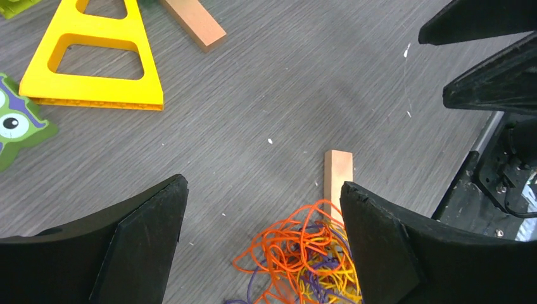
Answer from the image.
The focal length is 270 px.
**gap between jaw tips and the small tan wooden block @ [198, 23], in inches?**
7.1 inches.

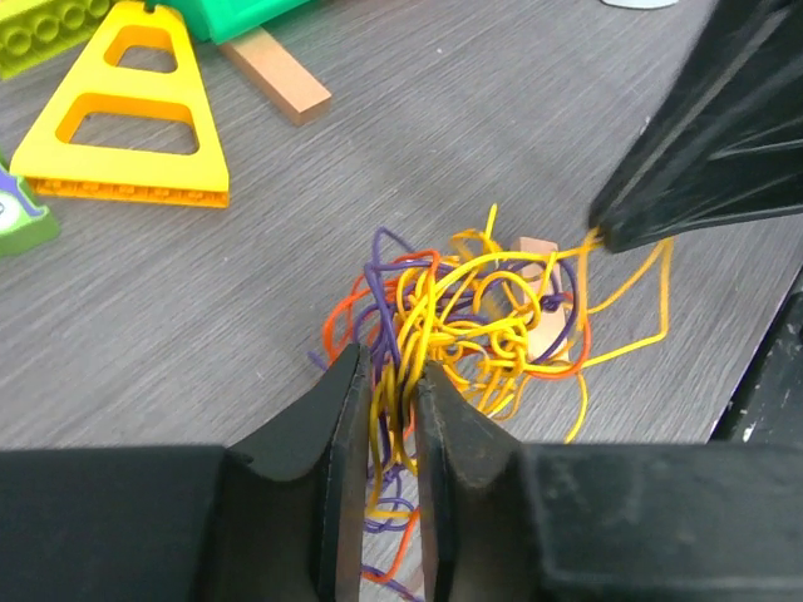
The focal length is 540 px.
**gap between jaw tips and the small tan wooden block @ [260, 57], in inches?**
9.6 inches.

